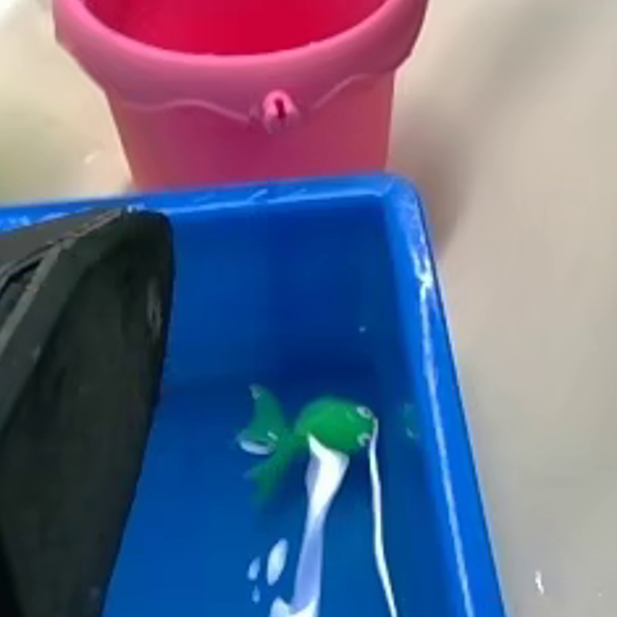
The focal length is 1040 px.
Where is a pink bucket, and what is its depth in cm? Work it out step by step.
Pixel: (242, 66)
Edges: (58, 40), (424, 8)
Size in pixels = sqrt((424 - 58)^2 + (40 - 8)^2) = 367 px
True size: about 10.1 cm
Distance = focal length * true size / size in pixels = 1040 * 10.1 / 367 = 28.6 cm
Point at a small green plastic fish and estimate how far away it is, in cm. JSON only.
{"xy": [337, 421], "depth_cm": 28.8}
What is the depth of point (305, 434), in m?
0.288
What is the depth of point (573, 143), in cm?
40.4
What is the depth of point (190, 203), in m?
0.268
